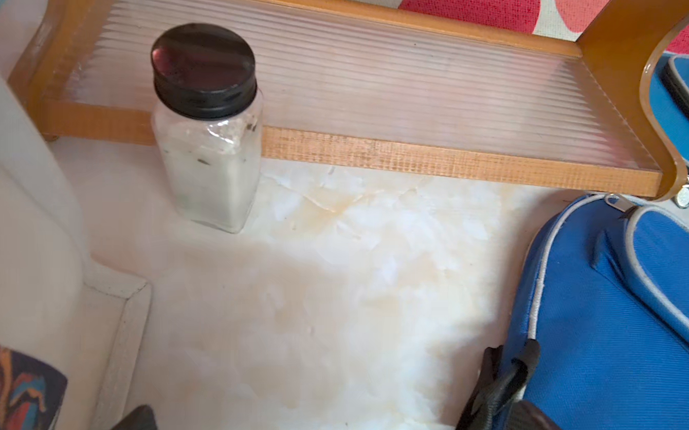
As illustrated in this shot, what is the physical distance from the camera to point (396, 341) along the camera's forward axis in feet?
0.685

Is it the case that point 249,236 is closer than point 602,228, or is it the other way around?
point 249,236

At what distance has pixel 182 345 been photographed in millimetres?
179

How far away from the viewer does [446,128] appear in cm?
31.1

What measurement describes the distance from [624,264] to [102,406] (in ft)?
0.974

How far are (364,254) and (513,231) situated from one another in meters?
0.124

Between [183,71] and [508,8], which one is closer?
[183,71]

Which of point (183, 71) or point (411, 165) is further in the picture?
point (411, 165)

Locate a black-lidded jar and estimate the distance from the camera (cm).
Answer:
(207, 126), 14.5 cm

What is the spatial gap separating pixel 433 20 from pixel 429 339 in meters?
0.293

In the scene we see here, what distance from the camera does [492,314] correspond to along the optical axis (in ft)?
0.765

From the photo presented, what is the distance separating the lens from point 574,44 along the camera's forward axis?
39.0 centimetres

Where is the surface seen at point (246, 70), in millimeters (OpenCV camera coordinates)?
(-41, -56, 143)

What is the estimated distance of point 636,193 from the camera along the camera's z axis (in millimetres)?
301

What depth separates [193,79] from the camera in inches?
5.26

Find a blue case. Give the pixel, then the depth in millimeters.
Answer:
(667, 376), 194 millimeters

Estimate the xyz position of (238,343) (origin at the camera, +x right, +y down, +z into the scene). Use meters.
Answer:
(-0.059, 0.067, 0.187)

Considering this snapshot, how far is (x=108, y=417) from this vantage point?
0.156m

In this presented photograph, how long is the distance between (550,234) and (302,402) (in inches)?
7.72
